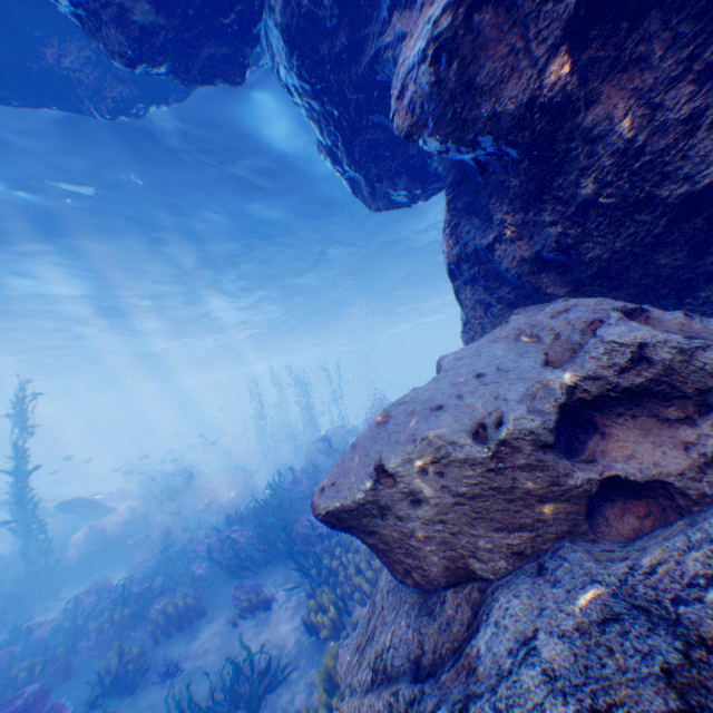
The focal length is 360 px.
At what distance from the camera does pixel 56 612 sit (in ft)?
39.6

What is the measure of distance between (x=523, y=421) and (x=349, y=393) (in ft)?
198

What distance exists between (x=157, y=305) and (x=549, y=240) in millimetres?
23707

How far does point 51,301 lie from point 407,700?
23552 mm

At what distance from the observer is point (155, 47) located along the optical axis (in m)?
4.57

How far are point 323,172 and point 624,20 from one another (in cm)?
1113

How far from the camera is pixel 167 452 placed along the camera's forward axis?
48.2 meters

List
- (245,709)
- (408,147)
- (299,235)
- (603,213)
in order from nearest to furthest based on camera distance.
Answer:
1. (603,213)
2. (408,147)
3. (245,709)
4. (299,235)

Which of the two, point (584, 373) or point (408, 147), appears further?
point (408, 147)

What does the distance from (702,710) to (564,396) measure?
6.00 feet

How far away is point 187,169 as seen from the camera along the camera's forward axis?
11023 millimetres

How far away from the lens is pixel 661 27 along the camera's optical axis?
8.04ft

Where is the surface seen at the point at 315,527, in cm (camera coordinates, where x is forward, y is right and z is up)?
(955, -109, -458)

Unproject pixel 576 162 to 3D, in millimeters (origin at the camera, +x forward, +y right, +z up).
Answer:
(3094, 1909, 1687)

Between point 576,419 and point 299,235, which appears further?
point 299,235

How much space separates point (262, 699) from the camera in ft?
20.5

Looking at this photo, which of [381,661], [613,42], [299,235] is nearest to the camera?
[613,42]

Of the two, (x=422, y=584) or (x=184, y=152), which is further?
(x=184, y=152)

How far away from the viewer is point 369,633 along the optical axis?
3480mm

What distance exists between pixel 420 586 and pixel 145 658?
764 centimetres

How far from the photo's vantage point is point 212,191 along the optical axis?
12266mm

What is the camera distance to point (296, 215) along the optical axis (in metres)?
14.9

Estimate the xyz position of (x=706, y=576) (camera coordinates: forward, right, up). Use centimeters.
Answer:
(206, 202, -127)
